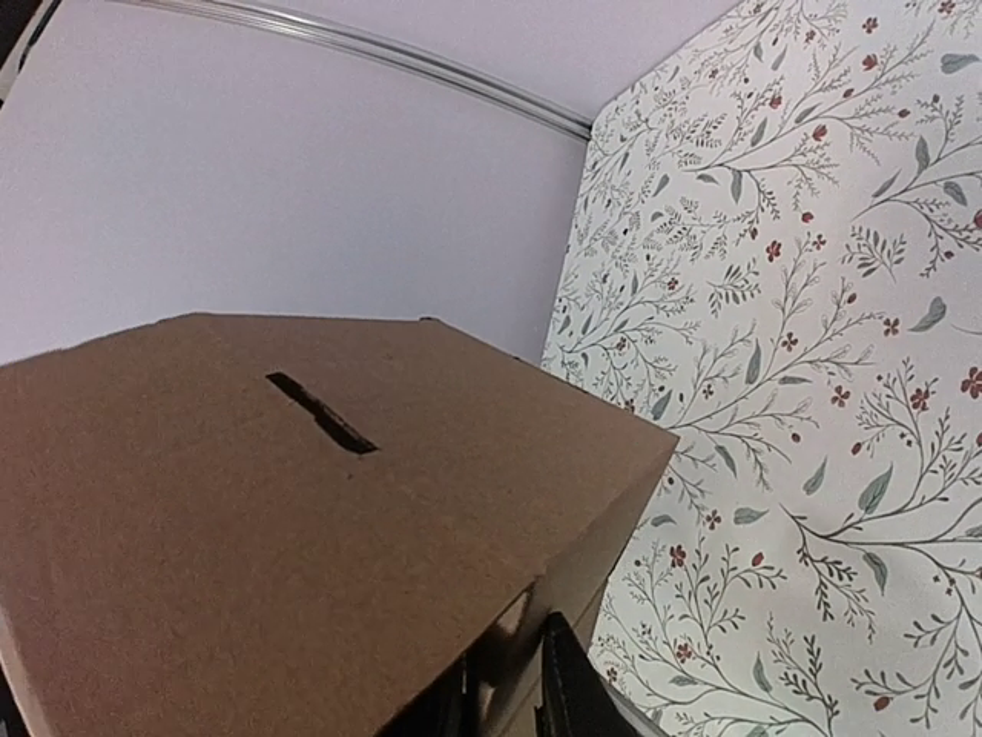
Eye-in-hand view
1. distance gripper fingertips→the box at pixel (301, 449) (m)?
Close to 0.052 m.
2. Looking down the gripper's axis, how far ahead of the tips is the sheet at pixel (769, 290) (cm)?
Looks like 28.5 cm.
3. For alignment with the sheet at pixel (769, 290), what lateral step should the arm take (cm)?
Around 21.0 cm right.
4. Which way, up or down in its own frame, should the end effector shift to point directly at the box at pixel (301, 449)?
It's up.
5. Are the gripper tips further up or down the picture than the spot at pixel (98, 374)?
In the picture, the gripper tips appear further down.
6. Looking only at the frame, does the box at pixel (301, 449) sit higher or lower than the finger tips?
In the frame, the box at pixel (301, 449) appears higher than the finger tips.
